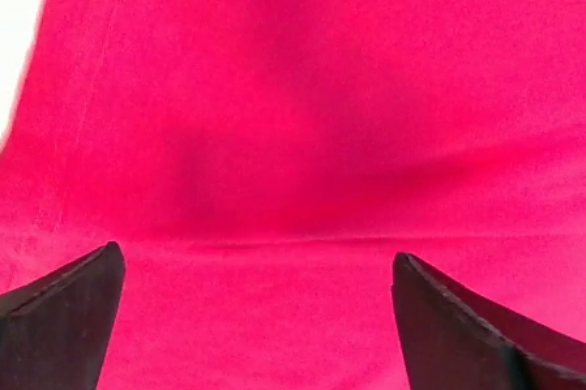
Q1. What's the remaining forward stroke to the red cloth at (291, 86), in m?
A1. 0.063 m.

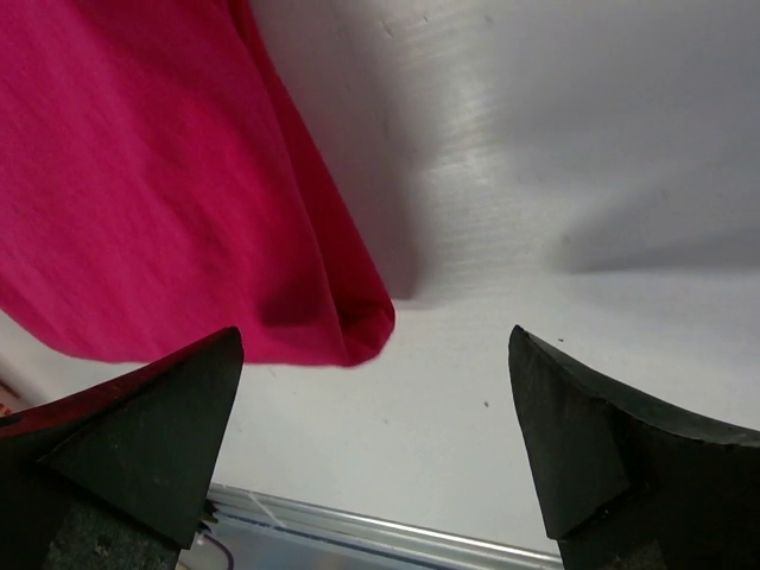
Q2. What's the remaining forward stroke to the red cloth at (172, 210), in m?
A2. 0.033 m.

